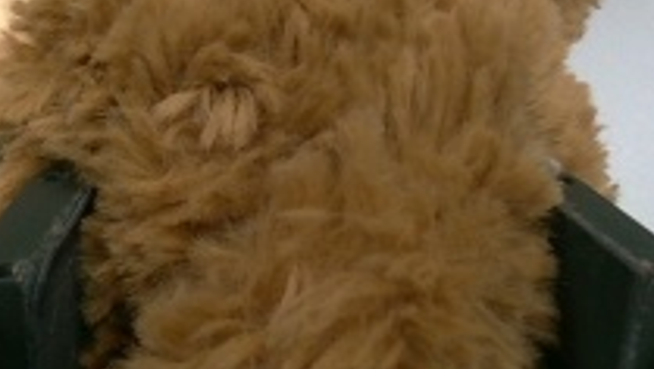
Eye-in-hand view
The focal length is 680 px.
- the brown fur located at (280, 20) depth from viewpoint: 0.08 meters
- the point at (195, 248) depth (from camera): 0.08 meters
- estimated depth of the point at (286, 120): 0.08 meters
